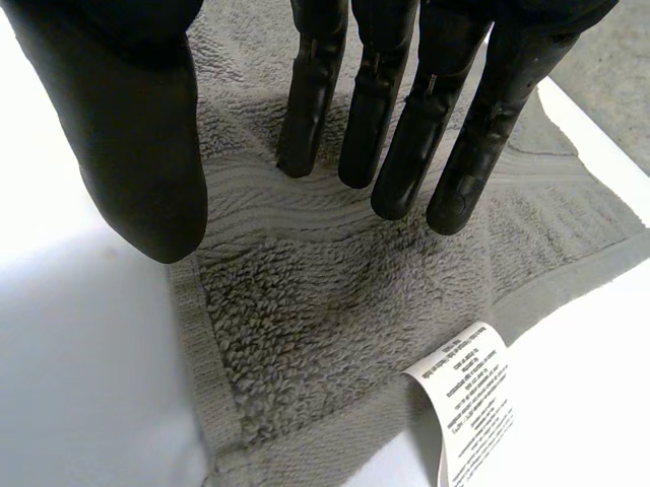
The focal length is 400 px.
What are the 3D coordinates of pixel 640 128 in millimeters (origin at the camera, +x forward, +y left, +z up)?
(540, -434, 152)

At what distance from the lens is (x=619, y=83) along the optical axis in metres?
0.543

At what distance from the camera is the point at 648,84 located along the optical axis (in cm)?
52.4

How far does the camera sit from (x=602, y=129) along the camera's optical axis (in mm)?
568

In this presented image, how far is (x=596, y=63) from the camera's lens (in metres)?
0.554

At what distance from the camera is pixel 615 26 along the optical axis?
53.1 centimetres

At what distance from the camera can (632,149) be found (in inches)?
21.67

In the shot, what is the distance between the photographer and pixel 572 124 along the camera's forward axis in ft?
1.748

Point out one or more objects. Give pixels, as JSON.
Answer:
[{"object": "label", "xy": [473, 390]}]

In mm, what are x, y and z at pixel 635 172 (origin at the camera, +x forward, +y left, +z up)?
(536, -424, 91)

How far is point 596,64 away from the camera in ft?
1.820
